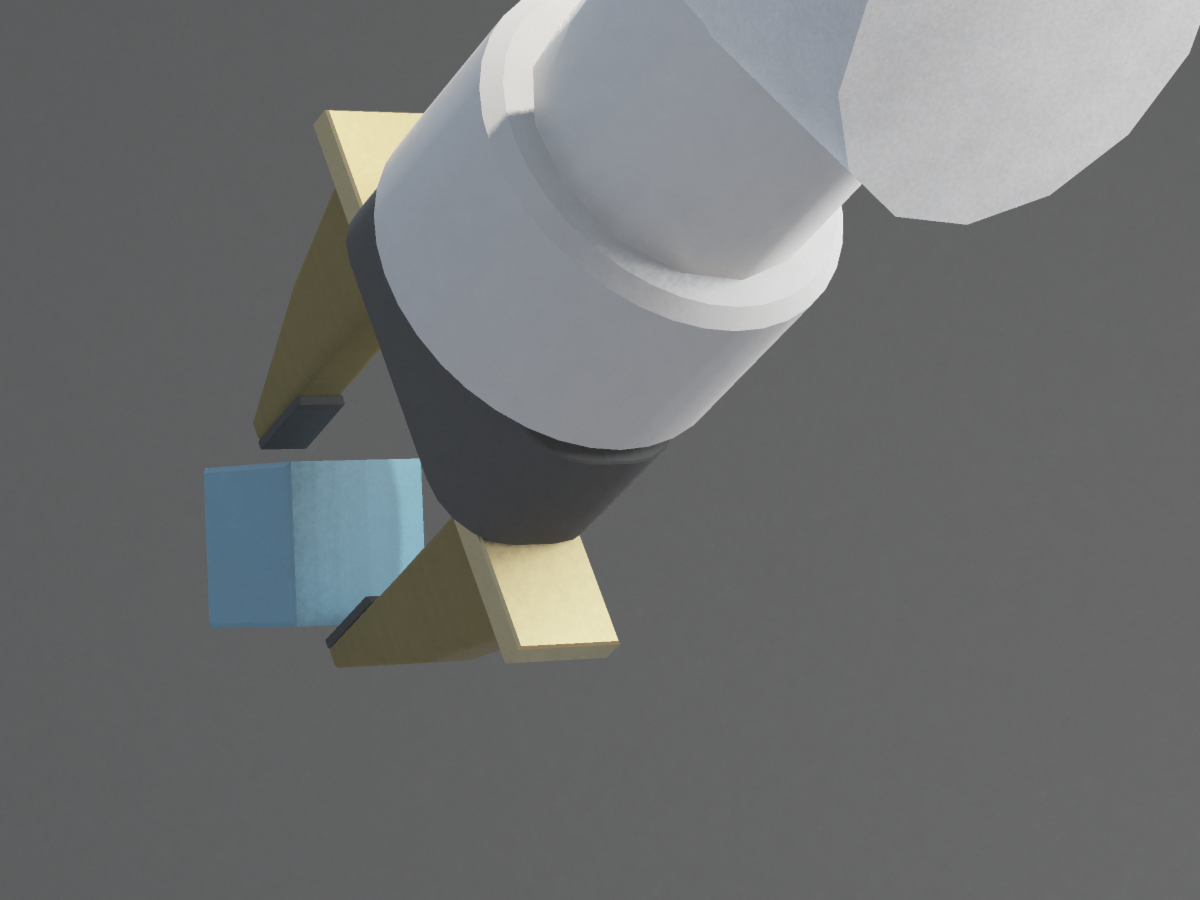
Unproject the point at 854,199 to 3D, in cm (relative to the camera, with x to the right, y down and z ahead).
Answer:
(7.4, -7.3, 127.2)

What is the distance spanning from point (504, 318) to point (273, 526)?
10.7 centimetres

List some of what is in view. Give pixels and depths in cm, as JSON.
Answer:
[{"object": "block", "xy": [307, 538], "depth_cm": 84.0}]

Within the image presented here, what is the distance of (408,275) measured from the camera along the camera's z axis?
0.766 metres

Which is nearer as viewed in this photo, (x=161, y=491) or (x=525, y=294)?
(x=525, y=294)

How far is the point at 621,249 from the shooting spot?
0.742 meters

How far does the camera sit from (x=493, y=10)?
52.55 inches

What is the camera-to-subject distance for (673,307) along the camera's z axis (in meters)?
0.744

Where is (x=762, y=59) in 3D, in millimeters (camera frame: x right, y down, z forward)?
(26, -62, 696)

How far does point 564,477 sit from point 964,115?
0.122 metres

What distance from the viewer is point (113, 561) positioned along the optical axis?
3.754 feet

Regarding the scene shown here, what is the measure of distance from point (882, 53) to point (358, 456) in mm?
520

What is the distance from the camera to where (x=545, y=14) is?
0.765 metres

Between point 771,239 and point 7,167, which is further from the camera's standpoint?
point 7,167

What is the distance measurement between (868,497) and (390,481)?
0.342 meters

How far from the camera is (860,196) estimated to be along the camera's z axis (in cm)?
127.3

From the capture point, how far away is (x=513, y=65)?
0.753 metres

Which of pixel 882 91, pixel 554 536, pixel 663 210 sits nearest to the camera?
pixel 882 91
